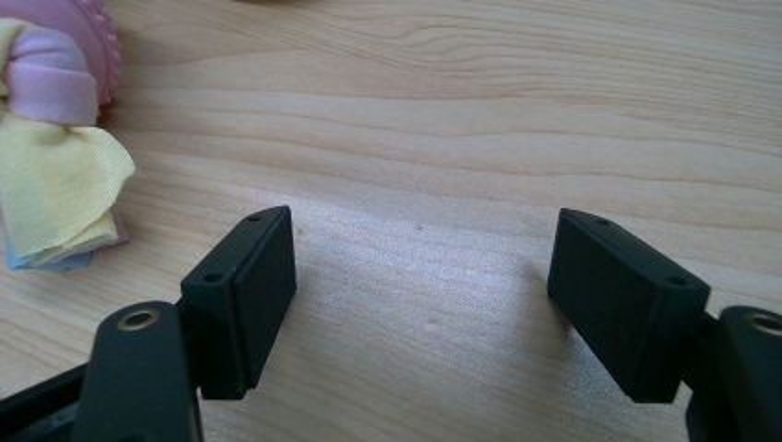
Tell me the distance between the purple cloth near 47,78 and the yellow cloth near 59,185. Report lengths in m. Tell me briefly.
~0.024m
